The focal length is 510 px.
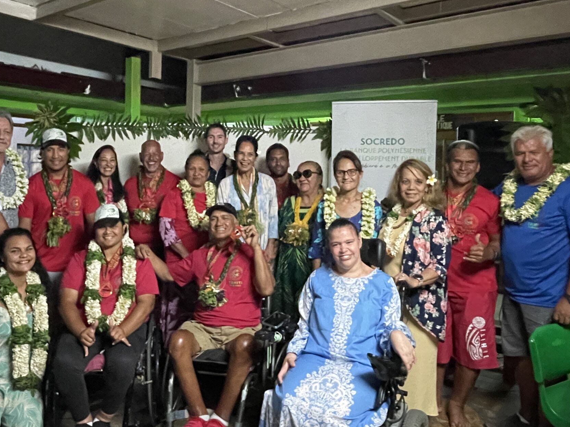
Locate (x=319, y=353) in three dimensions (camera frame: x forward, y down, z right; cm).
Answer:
(253, 67, 16)

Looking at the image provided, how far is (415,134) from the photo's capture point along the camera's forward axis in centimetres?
400

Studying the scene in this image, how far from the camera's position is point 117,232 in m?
2.75

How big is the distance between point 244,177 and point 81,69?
2.12 metres

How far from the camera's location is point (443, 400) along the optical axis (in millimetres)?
3650

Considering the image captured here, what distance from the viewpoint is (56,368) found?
2.52 metres

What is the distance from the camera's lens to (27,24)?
12.6ft

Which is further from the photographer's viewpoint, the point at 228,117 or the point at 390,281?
the point at 228,117

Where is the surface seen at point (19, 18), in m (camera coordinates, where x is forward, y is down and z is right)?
(3.40, -1.40, -1.90)

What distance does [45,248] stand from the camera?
3084mm

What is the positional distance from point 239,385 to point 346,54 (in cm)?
266

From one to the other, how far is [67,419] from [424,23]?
3608 mm

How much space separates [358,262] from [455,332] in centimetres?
98

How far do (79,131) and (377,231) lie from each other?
2309mm

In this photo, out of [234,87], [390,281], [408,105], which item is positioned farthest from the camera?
[234,87]

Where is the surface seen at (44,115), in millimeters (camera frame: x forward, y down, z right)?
(3541, -721, -1760)

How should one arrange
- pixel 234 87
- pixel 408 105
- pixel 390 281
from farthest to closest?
pixel 234 87 → pixel 408 105 → pixel 390 281

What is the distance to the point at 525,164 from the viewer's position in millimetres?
3028

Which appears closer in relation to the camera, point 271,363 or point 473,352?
point 271,363

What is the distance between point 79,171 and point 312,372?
90.6 inches

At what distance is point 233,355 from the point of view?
2731 mm

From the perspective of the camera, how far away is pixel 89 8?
3.44m

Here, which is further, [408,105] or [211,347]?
[408,105]
